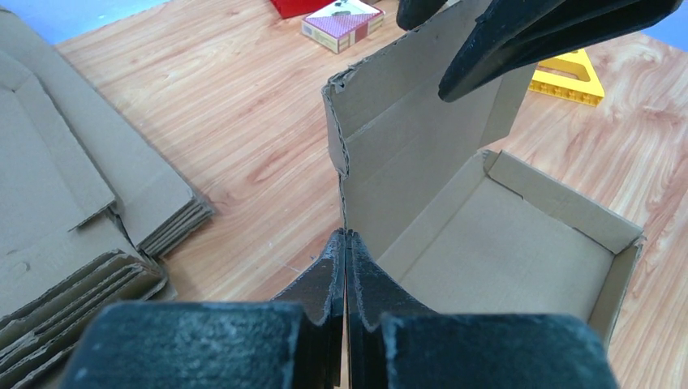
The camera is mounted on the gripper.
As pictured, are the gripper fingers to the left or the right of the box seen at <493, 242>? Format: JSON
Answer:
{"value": "left"}
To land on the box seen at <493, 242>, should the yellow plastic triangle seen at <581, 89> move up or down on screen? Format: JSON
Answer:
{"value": "down"}
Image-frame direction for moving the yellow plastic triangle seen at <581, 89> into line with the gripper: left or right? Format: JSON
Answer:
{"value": "left"}
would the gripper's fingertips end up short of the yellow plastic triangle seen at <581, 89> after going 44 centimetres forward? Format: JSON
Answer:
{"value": false}
